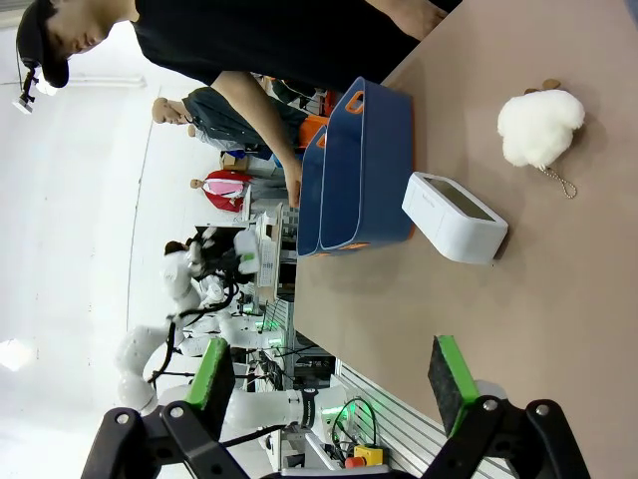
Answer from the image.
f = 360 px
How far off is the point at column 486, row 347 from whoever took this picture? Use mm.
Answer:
roughly 357 millimeters
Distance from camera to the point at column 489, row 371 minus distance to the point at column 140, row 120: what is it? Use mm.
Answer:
roughly -3729 millimeters
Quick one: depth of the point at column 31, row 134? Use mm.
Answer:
roughly 3516 millimeters
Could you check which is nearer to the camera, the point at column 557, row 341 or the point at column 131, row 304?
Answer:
the point at column 557, row 341
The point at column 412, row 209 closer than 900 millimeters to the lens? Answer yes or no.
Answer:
yes
